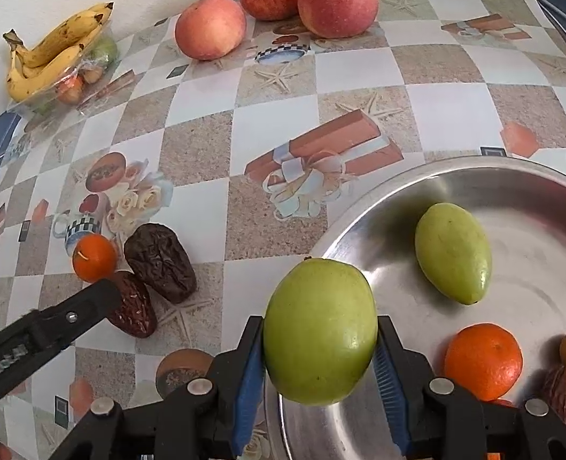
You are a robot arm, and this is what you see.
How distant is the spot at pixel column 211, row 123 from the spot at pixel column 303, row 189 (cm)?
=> Around 10.2 centimetres.
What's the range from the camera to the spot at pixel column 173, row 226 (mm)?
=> Around 228 millimetres.
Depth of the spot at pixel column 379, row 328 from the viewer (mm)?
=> Around 106 millimetres.
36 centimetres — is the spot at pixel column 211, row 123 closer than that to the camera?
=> Yes.
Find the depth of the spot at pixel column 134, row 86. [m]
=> Around 0.323 metres.
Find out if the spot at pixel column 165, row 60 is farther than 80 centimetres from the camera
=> No.
